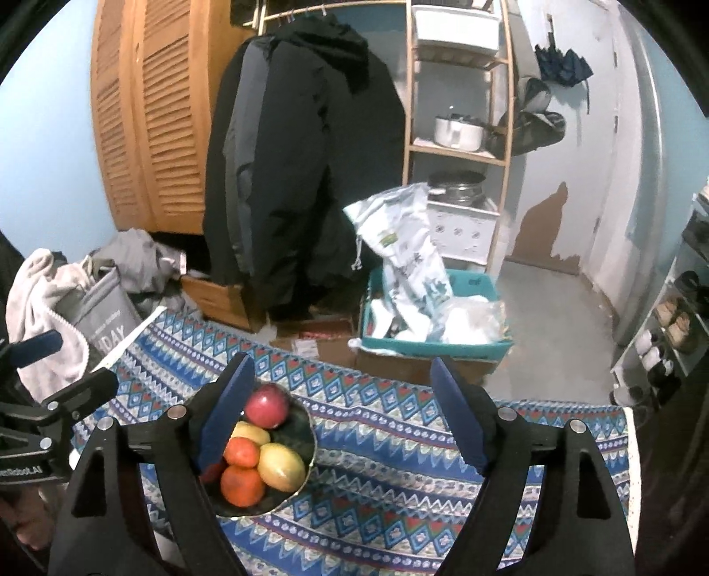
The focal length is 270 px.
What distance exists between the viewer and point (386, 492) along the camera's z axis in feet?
0.962

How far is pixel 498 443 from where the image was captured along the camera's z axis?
0.203ft

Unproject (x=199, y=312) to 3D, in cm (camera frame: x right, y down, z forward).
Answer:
(-59.2, 10.5, 102.2)

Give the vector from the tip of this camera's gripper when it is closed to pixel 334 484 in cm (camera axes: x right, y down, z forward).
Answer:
(-1.2, 22.7, 16.6)

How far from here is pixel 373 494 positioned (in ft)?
0.946

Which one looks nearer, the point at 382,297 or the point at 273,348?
the point at 273,348

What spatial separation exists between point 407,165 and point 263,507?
0.807 m

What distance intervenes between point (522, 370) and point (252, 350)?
0.955m

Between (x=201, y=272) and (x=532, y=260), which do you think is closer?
(x=201, y=272)

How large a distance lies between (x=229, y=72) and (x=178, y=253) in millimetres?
747

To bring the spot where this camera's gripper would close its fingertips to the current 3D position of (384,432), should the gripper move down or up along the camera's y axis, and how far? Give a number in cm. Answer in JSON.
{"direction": "down", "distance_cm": 18.1}

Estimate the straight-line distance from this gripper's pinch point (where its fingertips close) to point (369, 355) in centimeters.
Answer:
48.1

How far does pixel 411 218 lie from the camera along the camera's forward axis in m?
0.617

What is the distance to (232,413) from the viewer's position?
86mm

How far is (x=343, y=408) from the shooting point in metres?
0.414

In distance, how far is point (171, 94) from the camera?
53.7 cm

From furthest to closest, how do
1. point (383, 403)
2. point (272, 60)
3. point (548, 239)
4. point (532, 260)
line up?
point (532, 260)
point (548, 239)
point (272, 60)
point (383, 403)

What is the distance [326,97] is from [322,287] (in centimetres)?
48.9

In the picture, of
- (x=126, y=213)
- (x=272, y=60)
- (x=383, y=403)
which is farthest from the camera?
(x=126, y=213)

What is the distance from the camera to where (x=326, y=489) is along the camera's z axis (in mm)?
288

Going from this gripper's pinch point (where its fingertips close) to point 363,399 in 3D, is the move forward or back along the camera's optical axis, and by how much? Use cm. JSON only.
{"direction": "forward", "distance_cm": 27.5}

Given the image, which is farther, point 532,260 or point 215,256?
point 532,260

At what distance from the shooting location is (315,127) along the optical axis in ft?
1.713

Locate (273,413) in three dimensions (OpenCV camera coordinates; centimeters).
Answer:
(-9.9, 18.2, 35.6)

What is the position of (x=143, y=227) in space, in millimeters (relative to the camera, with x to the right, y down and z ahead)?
(-811, -244, 882)

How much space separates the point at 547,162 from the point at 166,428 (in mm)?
1729

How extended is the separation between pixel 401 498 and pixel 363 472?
68 mm
